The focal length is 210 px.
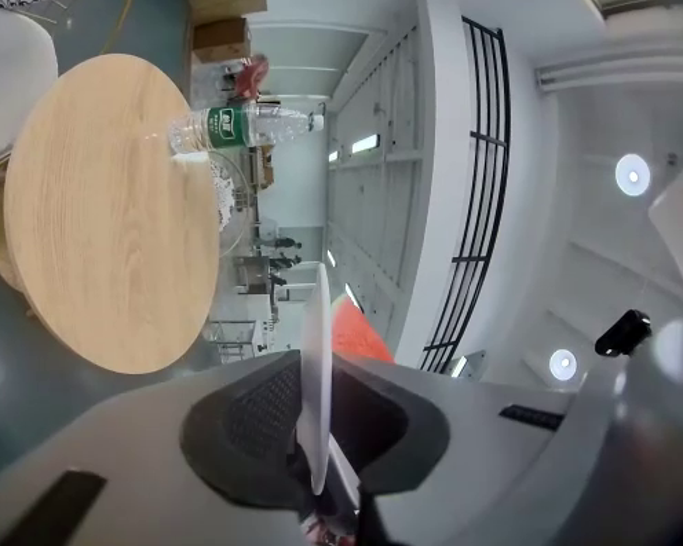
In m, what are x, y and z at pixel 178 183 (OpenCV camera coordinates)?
(-0.328, -0.178, 0.320)

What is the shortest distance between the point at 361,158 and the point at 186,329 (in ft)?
13.82

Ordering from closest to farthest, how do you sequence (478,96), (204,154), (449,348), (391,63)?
(204,154), (478,96), (391,63), (449,348)

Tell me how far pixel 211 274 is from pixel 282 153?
20.108ft

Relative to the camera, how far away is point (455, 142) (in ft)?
5.49

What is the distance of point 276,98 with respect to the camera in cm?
422.2

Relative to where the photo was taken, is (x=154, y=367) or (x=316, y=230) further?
(x=316, y=230)

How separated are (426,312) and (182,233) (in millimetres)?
2601

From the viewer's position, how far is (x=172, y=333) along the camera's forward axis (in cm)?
30.7

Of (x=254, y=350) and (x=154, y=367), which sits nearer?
(x=154, y=367)

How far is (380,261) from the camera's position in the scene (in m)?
3.50

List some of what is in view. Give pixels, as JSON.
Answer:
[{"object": "wedge", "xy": [358, 329]}, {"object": "plate", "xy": [314, 351]}]

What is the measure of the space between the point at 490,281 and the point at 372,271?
193.4 centimetres

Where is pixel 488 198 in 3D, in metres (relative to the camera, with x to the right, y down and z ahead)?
(1.800, -0.846, 2.213)

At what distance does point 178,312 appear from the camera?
1.086ft

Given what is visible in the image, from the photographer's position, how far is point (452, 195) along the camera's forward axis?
1.90 metres

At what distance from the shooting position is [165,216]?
28.7 centimetres

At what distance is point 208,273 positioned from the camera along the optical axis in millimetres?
488
